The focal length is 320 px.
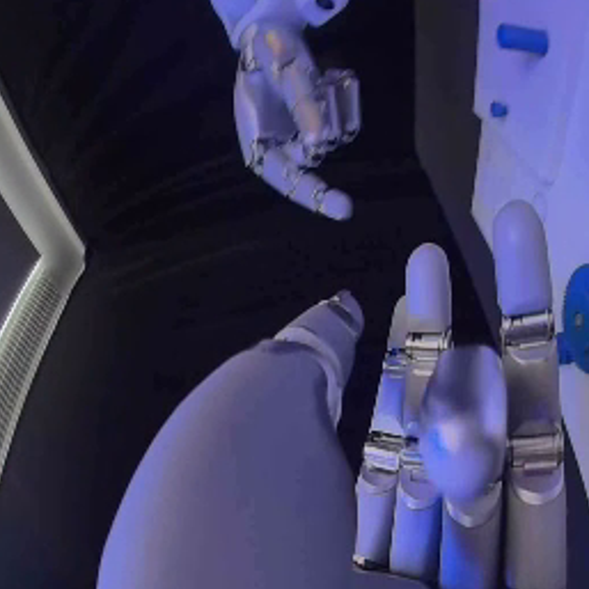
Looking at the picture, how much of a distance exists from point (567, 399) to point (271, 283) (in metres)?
0.796

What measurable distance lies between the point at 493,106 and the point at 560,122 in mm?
89

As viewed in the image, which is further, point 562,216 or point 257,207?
point 257,207

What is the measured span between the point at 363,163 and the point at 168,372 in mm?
777

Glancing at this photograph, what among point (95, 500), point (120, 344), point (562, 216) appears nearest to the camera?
point (562, 216)

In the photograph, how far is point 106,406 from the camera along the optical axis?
84.0cm

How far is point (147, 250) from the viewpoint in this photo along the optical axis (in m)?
1.197

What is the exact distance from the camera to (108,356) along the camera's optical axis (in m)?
0.965

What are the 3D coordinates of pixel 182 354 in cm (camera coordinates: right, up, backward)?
(-32.2, -12.5, -86.6)

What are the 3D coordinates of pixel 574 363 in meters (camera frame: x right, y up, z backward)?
(0.216, -0.030, -0.179)

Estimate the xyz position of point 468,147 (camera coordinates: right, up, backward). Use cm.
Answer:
(22.1, 16.7, -36.9)

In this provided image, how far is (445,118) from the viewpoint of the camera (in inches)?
17.14

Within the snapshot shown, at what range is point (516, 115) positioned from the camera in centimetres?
21.4

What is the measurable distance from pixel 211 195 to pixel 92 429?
0.740m

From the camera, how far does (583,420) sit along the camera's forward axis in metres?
0.166

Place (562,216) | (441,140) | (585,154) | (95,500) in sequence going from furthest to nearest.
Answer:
(95,500)
(441,140)
(562,216)
(585,154)

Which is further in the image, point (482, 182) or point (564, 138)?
point (482, 182)

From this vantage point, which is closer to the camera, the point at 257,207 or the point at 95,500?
the point at 95,500

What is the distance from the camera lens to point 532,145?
198 millimetres

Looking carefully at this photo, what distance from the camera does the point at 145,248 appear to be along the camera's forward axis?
3.963 feet

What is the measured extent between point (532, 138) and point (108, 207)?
142.8 centimetres

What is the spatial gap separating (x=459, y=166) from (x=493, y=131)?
0.161 m

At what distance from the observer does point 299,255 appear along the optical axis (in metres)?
0.950
